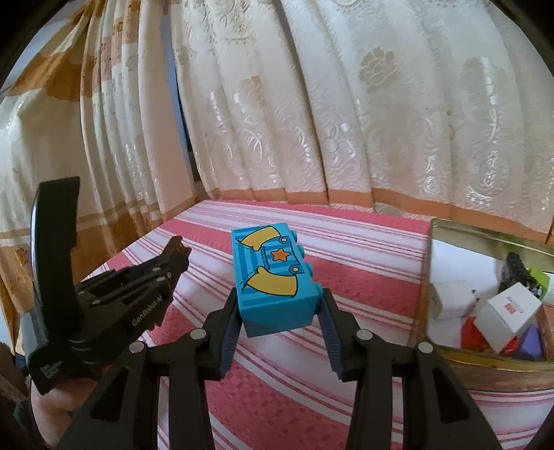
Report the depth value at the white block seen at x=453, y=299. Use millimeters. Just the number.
144
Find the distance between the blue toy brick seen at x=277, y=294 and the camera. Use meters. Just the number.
0.10
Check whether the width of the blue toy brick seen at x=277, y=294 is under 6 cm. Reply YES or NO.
YES.
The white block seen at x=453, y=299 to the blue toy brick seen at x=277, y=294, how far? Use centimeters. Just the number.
17
